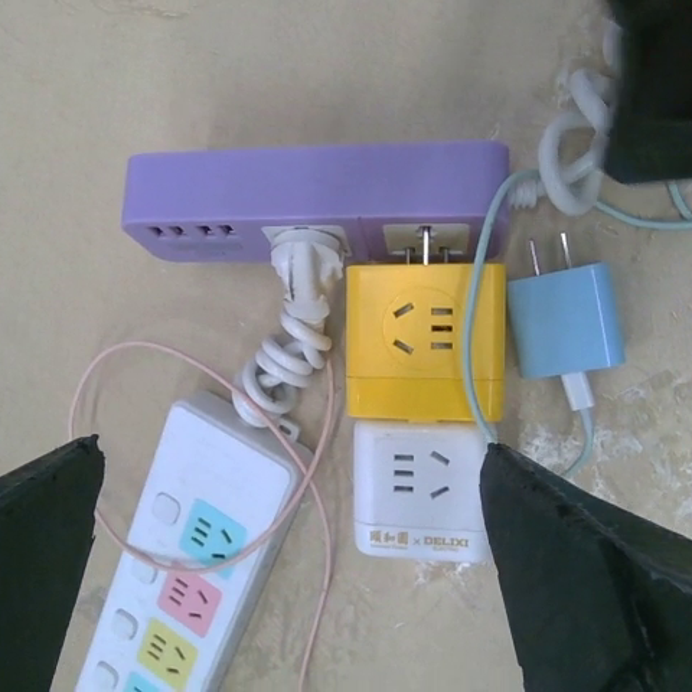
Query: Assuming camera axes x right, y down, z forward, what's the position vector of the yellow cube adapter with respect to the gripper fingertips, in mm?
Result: (37, -45, 84)
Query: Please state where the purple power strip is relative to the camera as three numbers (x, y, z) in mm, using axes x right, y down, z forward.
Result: (-45, -60, 246)
